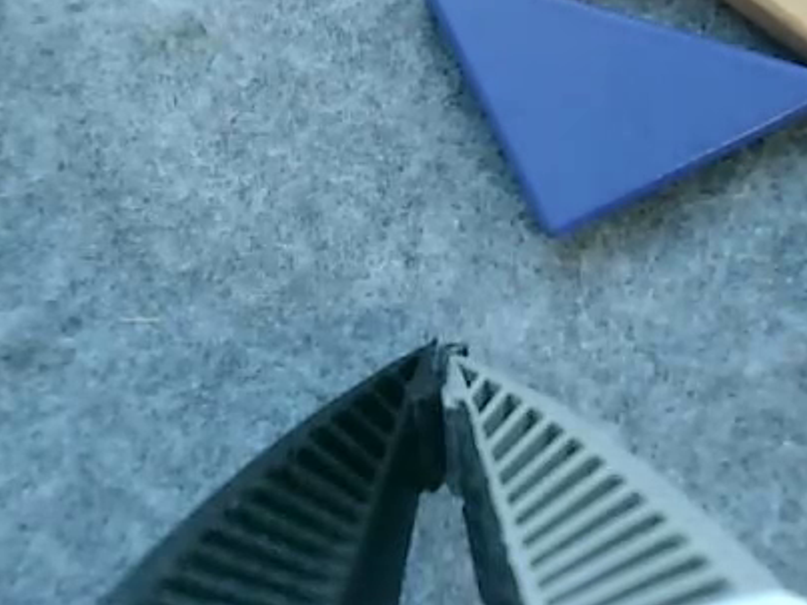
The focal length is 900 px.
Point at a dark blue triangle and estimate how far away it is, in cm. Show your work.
Pixel: (625, 87)
Opposite edges: (566, 231), (630, 16)
Span in pixels = sqrt((630 - 566)^2 + (231 - 16)^2) = 224 px
Real span ≈ 3.1 cm
Depth = focal length * real span / span in pixels = 900 * 3.1 / 224 = 12.5 cm
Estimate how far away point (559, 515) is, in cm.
9.1
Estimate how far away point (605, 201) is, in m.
0.125
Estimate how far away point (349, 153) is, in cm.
13.9
